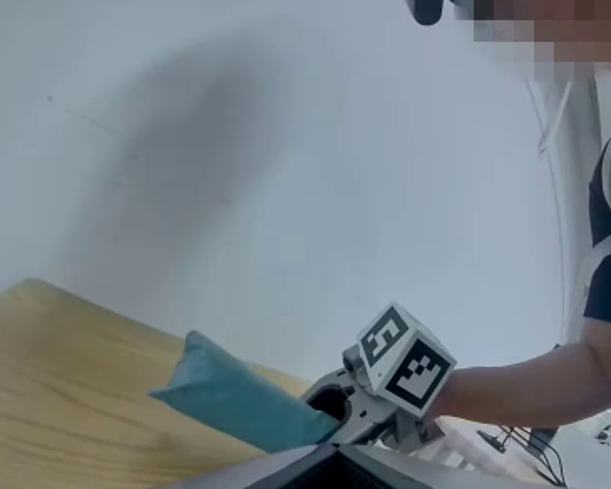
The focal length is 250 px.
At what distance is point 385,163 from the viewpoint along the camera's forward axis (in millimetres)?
576

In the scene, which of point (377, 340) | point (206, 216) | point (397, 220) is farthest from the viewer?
point (397, 220)

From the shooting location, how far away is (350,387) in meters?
0.243

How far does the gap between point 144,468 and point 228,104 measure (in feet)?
1.626

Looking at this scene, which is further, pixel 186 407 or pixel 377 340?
pixel 377 340

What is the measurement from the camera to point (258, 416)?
18.3 centimetres

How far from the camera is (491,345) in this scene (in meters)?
1.028

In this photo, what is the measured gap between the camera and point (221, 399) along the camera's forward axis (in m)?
0.175

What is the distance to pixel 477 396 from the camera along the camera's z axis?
0.660ft

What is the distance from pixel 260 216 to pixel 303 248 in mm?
107

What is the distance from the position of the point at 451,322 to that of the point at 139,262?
0.935 metres

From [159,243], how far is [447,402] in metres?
0.472

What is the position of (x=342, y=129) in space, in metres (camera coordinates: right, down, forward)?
(0.070, -0.236, 0.517)

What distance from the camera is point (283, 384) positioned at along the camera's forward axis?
18.41 inches

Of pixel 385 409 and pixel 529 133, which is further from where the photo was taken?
pixel 529 133

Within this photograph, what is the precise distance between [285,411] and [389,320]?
0.135 metres

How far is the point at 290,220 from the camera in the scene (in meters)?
0.495

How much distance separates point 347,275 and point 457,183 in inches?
18.20

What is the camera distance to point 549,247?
121.1 cm

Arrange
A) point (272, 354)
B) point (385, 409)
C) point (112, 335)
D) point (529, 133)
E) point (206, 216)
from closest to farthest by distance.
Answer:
point (385, 409)
point (112, 335)
point (206, 216)
point (272, 354)
point (529, 133)

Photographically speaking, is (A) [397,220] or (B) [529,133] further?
(B) [529,133]

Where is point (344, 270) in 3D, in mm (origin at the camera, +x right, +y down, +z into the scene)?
(86, 57, 563)

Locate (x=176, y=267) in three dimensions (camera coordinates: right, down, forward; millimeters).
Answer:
(-218, 30, 413)
